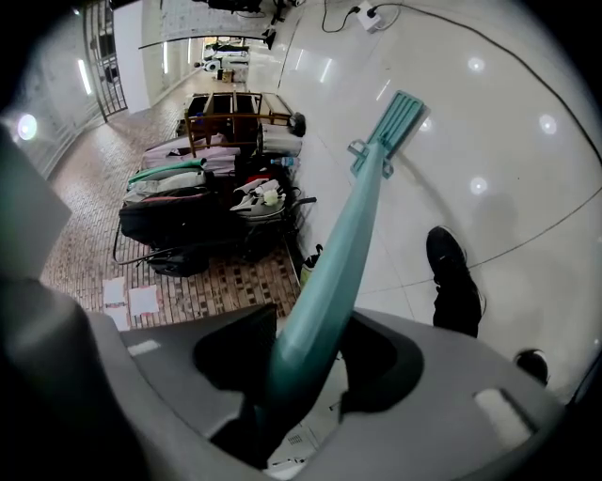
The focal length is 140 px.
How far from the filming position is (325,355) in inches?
2.53

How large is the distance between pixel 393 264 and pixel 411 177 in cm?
29.0

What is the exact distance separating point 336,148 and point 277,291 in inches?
38.36

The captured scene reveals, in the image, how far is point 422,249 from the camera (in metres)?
0.35

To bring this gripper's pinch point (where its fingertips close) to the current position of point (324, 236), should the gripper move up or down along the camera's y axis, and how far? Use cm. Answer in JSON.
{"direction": "up", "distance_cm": 6.0}

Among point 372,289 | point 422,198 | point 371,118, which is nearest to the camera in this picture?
point 422,198

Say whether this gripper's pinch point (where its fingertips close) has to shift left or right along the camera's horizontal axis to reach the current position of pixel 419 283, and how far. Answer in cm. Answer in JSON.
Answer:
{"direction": "right", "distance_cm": 37.4}

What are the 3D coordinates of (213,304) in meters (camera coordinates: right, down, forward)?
(-0.611, 0.468, 0.838)

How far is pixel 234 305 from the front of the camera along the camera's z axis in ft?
2.89

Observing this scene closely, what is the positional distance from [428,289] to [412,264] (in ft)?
0.31

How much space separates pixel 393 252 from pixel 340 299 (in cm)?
45.6

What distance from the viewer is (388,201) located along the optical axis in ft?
1.40

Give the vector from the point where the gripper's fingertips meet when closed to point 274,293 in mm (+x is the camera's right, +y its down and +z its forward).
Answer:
(-199, 360, 887)

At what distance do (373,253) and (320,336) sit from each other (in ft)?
1.69

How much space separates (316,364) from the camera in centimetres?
6.1

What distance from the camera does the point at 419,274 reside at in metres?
0.36

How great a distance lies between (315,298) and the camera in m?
0.08

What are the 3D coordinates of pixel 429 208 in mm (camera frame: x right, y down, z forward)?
(353, -82, 312)

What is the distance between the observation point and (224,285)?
2.979 feet

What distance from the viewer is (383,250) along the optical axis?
0.47 m

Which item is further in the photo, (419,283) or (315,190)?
(315,190)

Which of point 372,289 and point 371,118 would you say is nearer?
point 371,118

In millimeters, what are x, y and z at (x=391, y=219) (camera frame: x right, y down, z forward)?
(298, -61, 426)

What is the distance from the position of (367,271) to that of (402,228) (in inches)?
8.97

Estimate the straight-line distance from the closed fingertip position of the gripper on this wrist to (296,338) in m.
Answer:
0.04

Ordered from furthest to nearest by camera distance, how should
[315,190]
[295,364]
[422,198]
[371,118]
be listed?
1. [315,190]
2. [371,118]
3. [422,198]
4. [295,364]
